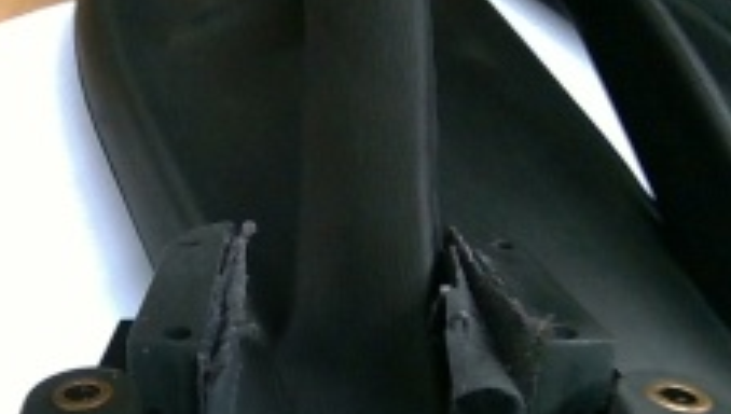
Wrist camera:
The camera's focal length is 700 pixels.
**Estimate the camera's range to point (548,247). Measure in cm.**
Roughly 18 cm.

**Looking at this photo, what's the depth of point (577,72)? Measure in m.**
Roughly 0.23 m.

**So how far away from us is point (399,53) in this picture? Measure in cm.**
Roughly 11 cm.

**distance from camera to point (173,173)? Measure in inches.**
Roughly 6 in.

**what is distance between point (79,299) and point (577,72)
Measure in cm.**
Roughly 16 cm.

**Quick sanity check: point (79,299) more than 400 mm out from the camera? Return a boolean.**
False

